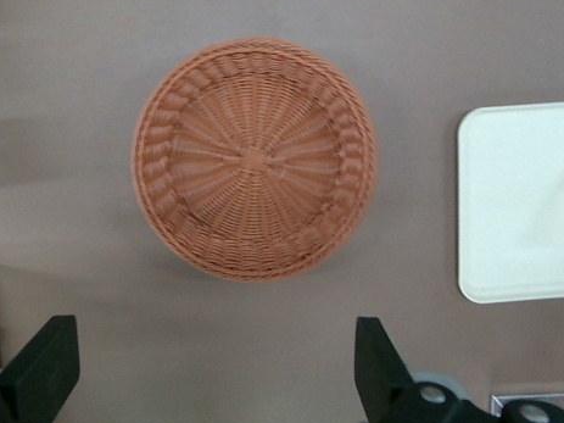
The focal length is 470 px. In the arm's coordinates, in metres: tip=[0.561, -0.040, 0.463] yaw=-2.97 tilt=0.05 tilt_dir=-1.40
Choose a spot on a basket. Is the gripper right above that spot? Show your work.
Basket: at (255, 157)
Spot straight below the gripper: (244, 173)
Offset right in the picture ≈ 0.014 m
Offset up in the picture ≈ 0.020 m
Picture right, in the arm's axes = (cos(yaw), sin(yaw)) = (cos(-2.97), sin(-2.97)) = (-0.985, -0.171)
Picture up, in the arm's axes = (-sin(yaw), cos(yaw)) = (0.171, -0.985)
Move = offset right · picture right + offset up · picture up = 0.014 · (-0.985, -0.171) + 0.020 · (0.171, -0.985) = (-0.010, -0.022) m
Goal = tip + move = (0.561, -0.040) + (-0.010, -0.022) = (0.551, -0.062) m
Length of the move = √((-0.010)² + (-0.022)²) = 0.024 m
Lined up (within 0.02 m)? 0.024 ≥ 0.02, so no
